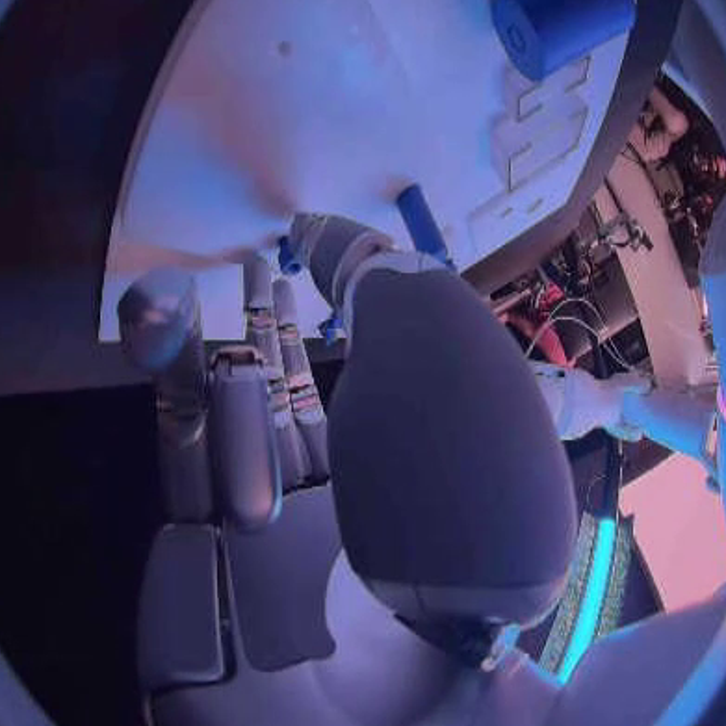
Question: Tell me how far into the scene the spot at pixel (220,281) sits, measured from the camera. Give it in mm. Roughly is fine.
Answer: Its depth is about 134 mm.

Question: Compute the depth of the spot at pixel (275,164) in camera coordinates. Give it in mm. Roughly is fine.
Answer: Roughly 83 mm.

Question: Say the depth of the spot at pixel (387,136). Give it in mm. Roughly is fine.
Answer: 96 mm from the camera.

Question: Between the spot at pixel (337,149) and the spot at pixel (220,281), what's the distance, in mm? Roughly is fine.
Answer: Just about 94 mm.

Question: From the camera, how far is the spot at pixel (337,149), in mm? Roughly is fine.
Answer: Somewhere near 91 mm.

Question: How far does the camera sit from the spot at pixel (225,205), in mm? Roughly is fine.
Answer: About 86 mm from the camera.

